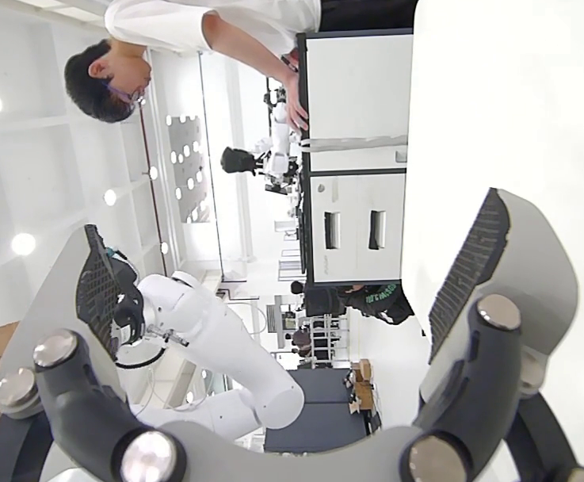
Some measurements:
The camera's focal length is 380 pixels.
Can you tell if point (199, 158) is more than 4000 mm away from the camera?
Yes.
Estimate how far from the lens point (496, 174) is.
Roughly 417 mm from the viewpoint.
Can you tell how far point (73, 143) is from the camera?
Around 6758 mm.
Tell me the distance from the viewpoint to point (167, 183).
It's roughly 7641 mm from the lens.
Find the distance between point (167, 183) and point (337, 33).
Close to 7297 mm.
